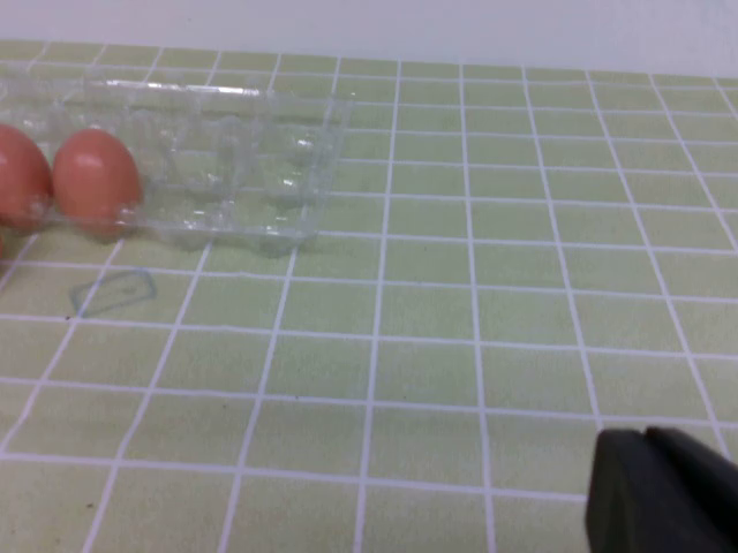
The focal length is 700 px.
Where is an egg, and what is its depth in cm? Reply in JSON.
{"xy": [96, 173], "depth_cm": 35.5}
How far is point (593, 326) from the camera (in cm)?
34.4
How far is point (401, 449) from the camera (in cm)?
28.9
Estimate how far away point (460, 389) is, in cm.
31.2
